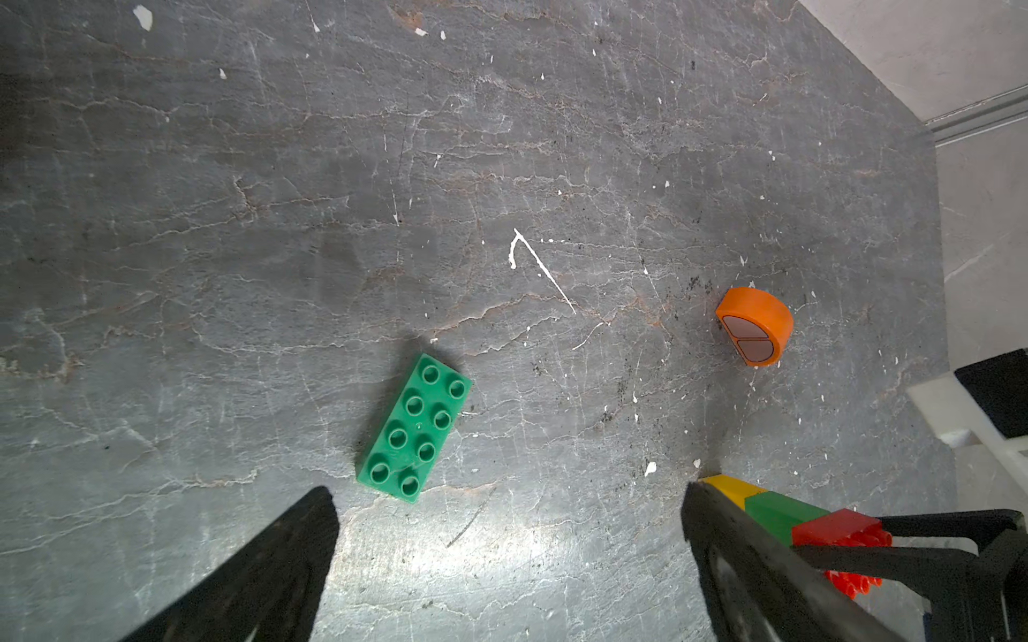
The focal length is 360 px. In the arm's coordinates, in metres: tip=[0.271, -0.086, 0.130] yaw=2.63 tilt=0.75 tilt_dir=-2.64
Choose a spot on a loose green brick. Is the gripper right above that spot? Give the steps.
Loose green brick: at (414, 426)
Spot straight below the gripper: (428, 441)
Gap right in the picture ≈ -0.008 m
Gap up in the picture ≈ 0.007 m
Picture right, in the arm's axes = (cos(yaw), sin(yaw)) = (cos(2.63), sin(2.63)) = (-0.872, 0.490)
Picture up, in the arm's axes = (-sin(yaw), cos(yaw)) = (-0.490, -0.872)
Move = gap right * picture right + gap up * picture up = -0.008 * (-0.872, 0.490) + 0.007 * (-0.490, -0.872) = (0.004, -0.010) m
New position = tip + move = (0.271, -0.086) + (0.004, -0.010) = (0.275, -0.096) m
Length of the move = sqrt(0.004^2 + (-0.010)^2) = 0.011 m
Lined up (within 0.02 m)? 0.011 < 0.02, so yes
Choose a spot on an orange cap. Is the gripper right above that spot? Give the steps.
Orange cap: at (755, 327)
Spot straight below the gripper: (428, 441)
Gap right in the picture ≈ 0.269 m
Gap up in the picture ≈ 0.065 m
Picture right, in the arm's axes = (cos(yaw), sin(yaw)) = (cos(2.63), sin(2.63)) = (-0.872, 0.490)
Picture up, in the arm's axes = (-sin(yaw), cos(yaw)) = (-0.490, -0.872)
Move = gap right * picture right + gap up * picture up = 0.269 * (-0.872, 0.490) + 0.065 * (-0.490, -0.872) = (-0.266, 0.075) m
New position = tip + move = (0.271, -0.086) + (-0.266, 0.075) = (0.005, -0.011) m
Length of the move = sqrt((-0.266)^2 + 0.075^2) = 0.276 m
Lined up (within 0.02 m)? 0.276 >= 0.02, so no
